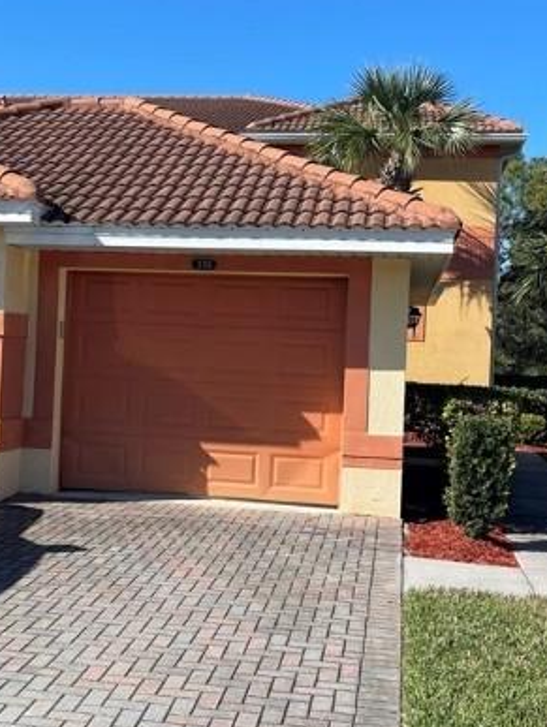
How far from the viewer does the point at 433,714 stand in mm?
5228

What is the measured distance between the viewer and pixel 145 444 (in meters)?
11.3

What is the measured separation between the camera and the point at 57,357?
11.1 metres

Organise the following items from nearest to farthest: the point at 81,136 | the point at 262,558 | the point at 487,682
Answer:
the point at 487,682 → the point at 262,558 → the point at 81,136

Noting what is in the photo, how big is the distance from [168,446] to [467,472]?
3353 mm

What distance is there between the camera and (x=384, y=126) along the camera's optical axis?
1873 cm

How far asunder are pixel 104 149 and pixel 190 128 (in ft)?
4.33

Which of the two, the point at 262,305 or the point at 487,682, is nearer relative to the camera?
the point at 487,682

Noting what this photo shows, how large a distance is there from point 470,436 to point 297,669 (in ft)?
14.7

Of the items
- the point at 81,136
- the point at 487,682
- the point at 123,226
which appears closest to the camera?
the point at 487,682

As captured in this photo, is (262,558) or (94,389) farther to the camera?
(94,389)

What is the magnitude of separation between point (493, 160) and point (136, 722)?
19.3 metres

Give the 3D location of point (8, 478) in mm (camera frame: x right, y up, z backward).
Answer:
(-2883, -1244, -10682)

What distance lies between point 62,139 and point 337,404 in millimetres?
5305

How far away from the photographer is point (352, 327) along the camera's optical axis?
34.7 feet

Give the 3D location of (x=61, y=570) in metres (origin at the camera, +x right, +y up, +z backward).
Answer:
(-1.68, -1.63, -7.81)

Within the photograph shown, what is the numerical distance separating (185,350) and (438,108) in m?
10.2

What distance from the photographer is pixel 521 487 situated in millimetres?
15333

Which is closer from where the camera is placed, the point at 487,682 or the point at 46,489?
the point at 487,682

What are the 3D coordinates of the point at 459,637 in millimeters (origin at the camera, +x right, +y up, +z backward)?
(1215, -1799, -6665)

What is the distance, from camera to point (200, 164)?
12030 mm

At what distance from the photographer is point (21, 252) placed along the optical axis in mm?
10645

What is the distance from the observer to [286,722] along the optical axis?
510cm
